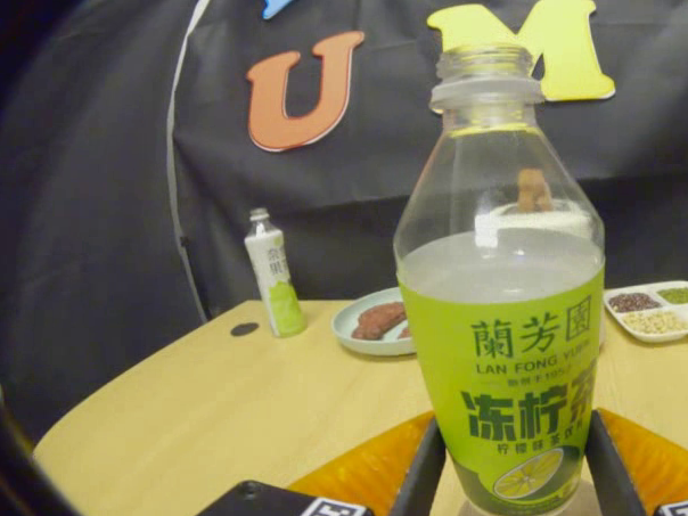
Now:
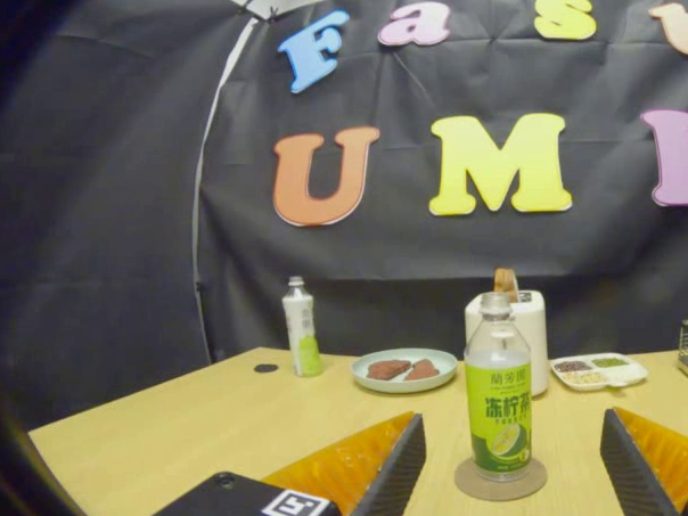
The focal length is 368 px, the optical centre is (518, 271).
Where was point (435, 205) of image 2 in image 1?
[437, 100]
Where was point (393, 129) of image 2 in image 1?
[381, 29]
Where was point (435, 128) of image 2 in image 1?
[432, 20]
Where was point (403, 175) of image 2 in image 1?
[396, 74]
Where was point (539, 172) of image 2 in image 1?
[569, 56]
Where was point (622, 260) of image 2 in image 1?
[686, 162]
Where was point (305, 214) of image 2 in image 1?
[284, 137]
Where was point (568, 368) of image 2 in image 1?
[629, 305]
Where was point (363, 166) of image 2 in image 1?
[348, 73]
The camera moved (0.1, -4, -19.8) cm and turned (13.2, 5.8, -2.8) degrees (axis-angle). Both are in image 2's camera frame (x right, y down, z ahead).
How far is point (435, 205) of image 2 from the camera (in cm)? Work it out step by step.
Same point in image 1: (437, 100)
Lens distortion: too large to triangulate
Estimated depth ~ 83.6 cm
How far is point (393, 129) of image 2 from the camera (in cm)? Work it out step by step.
Same point in image 1: (381, 29)
Lens distortion: too large to triangulate
Estimated depth ~ 83.8 cm
